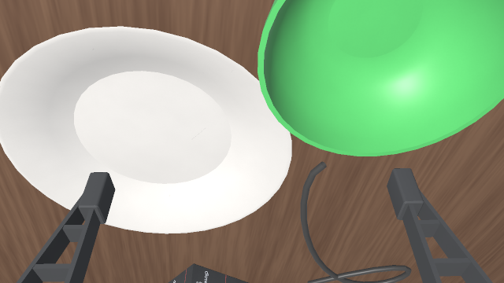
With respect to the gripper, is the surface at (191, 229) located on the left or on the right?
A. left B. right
A
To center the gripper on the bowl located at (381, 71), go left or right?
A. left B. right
B
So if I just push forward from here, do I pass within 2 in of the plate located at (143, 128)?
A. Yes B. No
B
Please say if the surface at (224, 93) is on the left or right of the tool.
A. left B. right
A
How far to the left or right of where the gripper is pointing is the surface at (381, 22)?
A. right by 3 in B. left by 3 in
A
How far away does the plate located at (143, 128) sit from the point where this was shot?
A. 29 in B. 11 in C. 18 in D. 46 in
B
